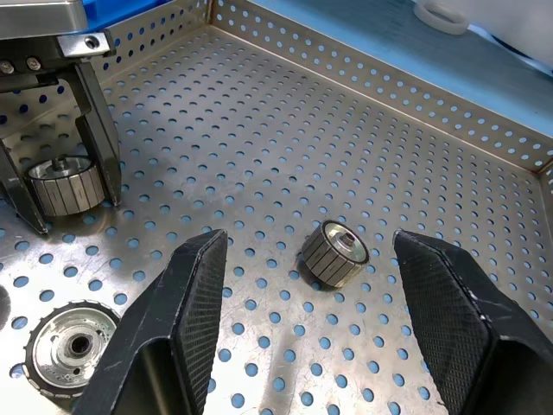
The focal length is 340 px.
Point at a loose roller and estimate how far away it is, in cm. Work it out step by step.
Position in the image: (334, 253)
Endpoints: (313, 275), (354, 233)
Apparent size = √((354 - 313)² + (275 - 233)²) = 59 px
Actual size ≈ 3.4 cm
Depth = focal length · actual size / apparent size = 340 · 3.4 / 59 = 19.6 cm
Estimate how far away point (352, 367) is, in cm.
17.8
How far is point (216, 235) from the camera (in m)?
0.10
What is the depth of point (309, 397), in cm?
16.2
